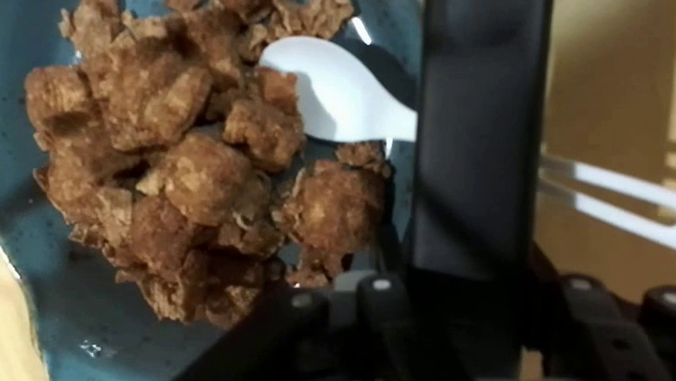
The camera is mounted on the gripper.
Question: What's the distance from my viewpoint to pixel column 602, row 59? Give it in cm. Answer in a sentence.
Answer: The distance between the lens and pixel column 602, row 59 is 17.5 cm.

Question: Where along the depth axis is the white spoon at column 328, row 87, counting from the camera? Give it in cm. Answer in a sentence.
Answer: In this image, the depth of the white spoon at column 328, row 87 is roughly 18.2 cm.

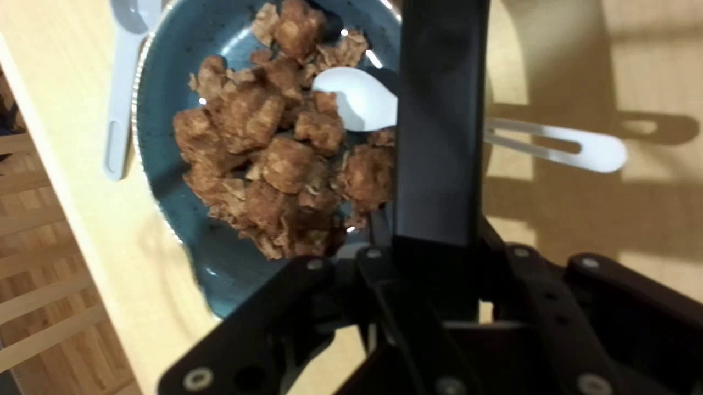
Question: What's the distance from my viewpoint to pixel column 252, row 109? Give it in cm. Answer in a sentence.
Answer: The distance between the lens and pixel column 252, row 109 is 20.9 cm.

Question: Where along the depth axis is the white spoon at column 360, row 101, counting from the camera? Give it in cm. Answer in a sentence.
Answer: In this image, the depth of the white spoon at column 360, row 101 is roughly 20.0 cm.

